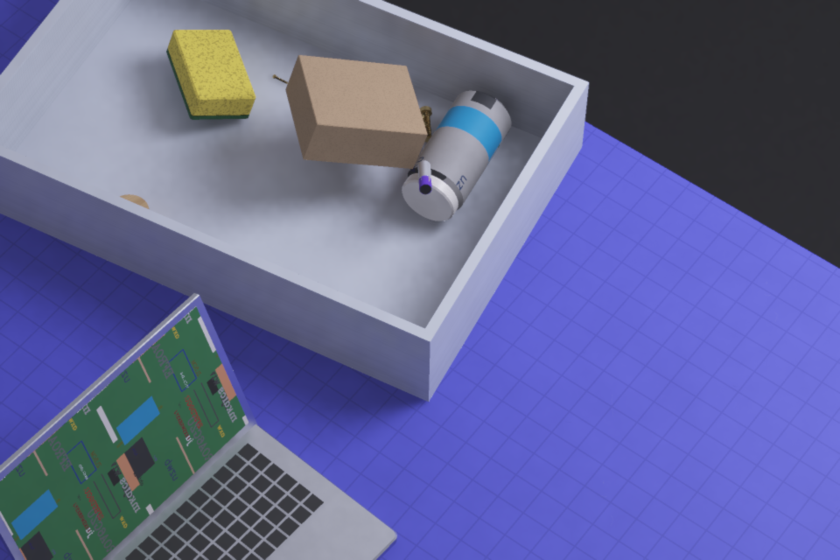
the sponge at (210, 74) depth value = 2.87 meters.
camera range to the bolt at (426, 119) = 2.89 meters.
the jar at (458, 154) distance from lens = 2.79 meters.
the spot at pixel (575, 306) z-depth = 2.76 meters.
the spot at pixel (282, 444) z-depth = 2.64 meters.
